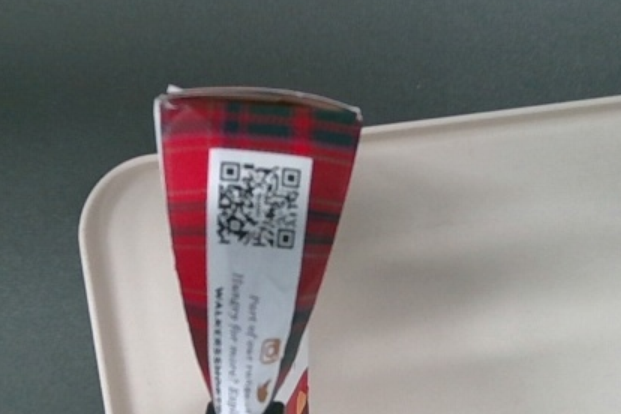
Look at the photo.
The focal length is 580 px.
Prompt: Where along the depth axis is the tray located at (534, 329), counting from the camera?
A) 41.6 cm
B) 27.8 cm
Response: B

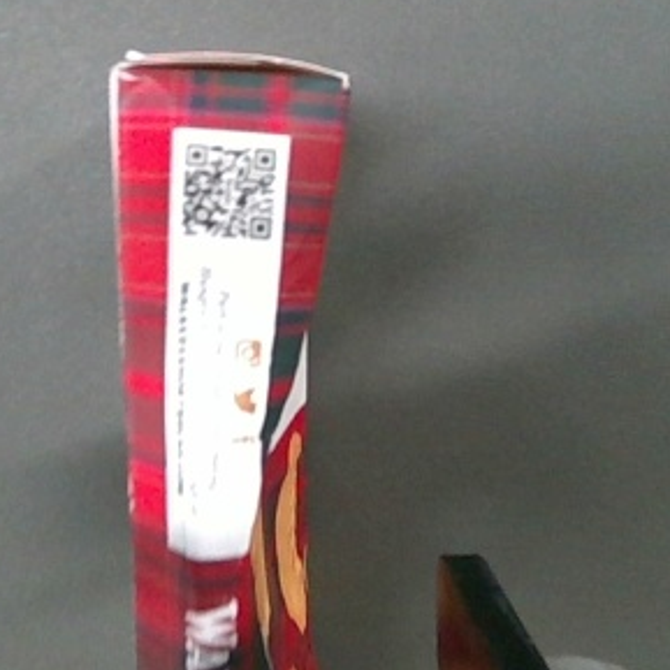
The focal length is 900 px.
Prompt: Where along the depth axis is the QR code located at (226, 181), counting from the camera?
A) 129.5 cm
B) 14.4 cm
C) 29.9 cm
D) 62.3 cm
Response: B

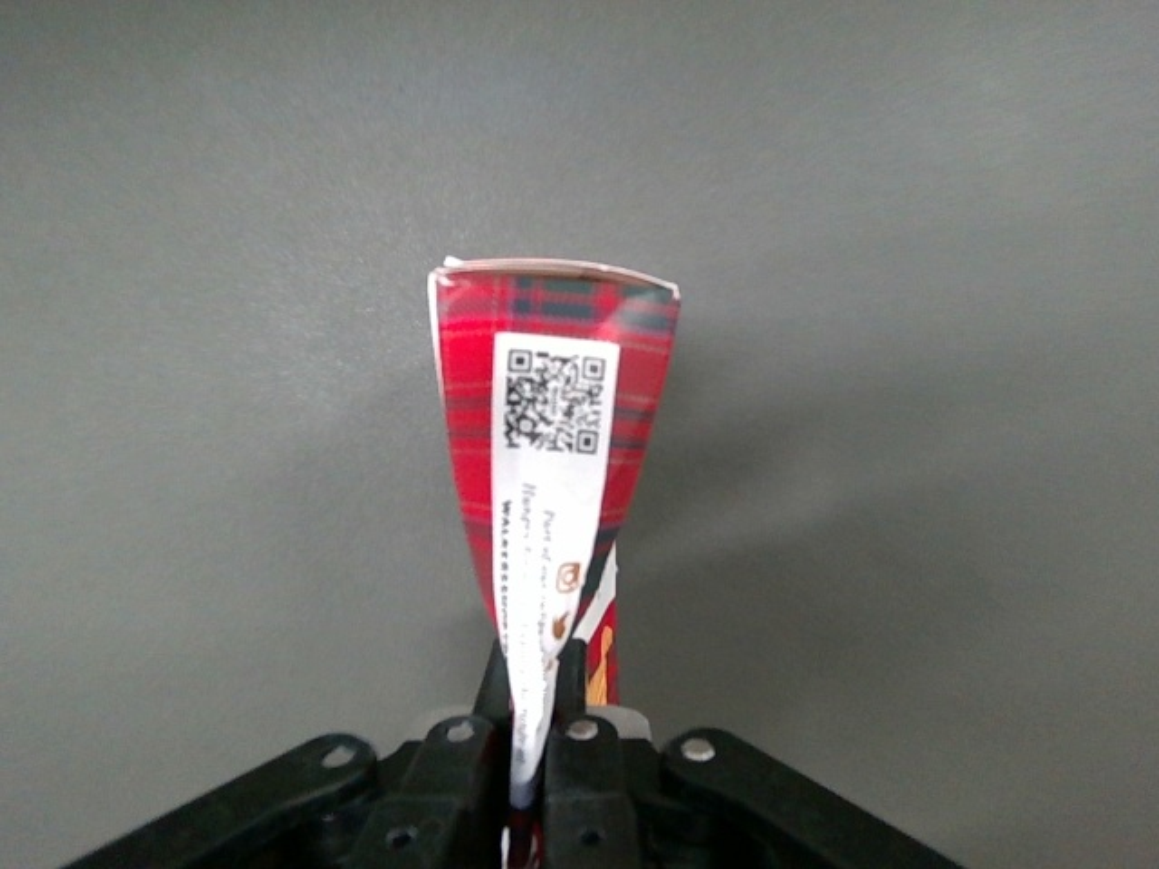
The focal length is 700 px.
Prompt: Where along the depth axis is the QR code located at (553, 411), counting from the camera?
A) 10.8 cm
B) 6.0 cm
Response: A

